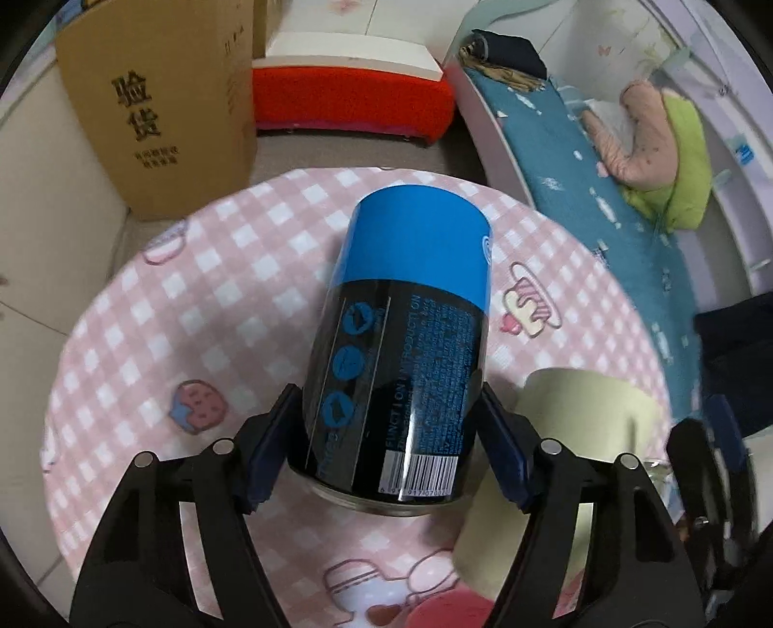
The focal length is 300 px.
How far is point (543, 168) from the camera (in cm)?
70.0
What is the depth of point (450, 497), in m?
0.080
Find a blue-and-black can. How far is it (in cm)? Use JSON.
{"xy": [395, 367], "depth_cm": 8.6}
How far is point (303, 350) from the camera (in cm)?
13.7
